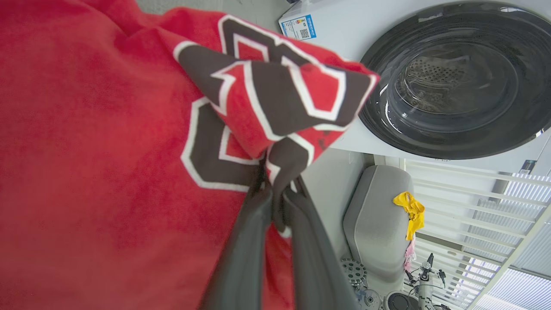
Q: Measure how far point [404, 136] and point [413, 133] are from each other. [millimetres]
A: 23 millimetres
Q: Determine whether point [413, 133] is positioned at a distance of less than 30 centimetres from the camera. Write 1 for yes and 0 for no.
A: 0
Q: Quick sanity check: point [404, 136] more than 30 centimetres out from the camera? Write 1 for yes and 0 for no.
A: 1
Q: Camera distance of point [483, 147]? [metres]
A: 0.483 metres
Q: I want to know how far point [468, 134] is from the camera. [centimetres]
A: 50.4 centimetres
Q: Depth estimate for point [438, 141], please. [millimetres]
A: 538 millimetres
